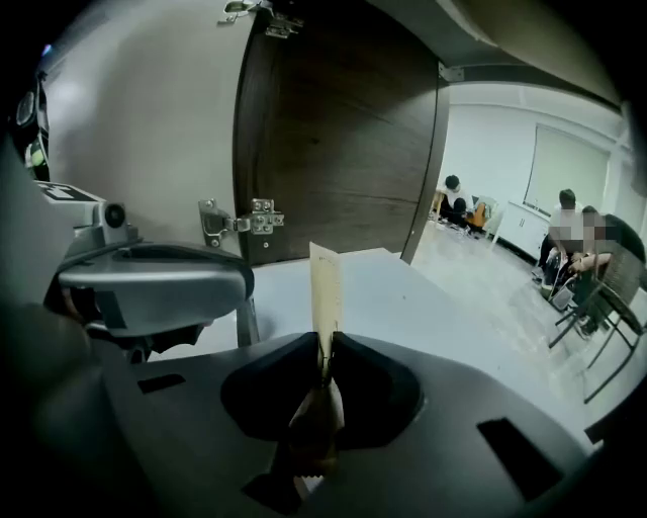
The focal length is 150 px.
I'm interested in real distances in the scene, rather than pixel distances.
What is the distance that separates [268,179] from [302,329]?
19.2cm

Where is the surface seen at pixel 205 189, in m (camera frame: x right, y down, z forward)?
(-0.132, -0.078, 0.137)

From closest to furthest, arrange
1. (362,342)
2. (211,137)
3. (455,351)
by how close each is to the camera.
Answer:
(362,342) → (211,137) → (455,351)

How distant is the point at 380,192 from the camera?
271 millimetres

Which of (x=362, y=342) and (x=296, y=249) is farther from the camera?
(x=296, y=249)

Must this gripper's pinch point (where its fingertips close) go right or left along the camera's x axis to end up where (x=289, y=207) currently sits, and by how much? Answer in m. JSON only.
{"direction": "left", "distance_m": 0.044}

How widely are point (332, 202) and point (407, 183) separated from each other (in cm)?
19.0

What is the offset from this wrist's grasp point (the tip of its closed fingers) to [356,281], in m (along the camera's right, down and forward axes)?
(0.057, -0.017, 0.129)

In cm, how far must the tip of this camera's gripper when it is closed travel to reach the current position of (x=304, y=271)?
14.4

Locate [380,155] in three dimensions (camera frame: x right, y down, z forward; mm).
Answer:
(100, -185, 233)

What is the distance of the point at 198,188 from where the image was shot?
0.133m

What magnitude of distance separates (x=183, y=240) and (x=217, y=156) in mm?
110

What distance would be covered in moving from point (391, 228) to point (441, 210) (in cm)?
246.3

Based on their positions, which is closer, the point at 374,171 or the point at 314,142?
the point at 314,142

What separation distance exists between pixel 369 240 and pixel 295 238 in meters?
0.163

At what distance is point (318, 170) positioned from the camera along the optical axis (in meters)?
0.206

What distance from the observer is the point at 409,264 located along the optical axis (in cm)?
44.5

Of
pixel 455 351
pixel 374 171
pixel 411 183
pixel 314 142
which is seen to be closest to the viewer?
pixel 455 351

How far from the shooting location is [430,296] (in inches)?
8.49

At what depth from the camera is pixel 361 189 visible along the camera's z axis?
0.252 meters

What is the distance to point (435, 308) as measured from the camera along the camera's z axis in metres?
0.196

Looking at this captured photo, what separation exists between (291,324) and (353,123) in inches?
11.56

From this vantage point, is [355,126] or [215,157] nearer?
[215,157]

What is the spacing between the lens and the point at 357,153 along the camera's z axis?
21.5 cm

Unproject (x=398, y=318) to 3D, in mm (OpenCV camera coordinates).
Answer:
(96, 76, 179)

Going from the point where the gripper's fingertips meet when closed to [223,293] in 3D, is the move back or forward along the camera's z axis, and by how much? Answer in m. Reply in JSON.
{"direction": "back", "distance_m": 0.041}

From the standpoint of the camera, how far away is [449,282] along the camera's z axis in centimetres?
72.0
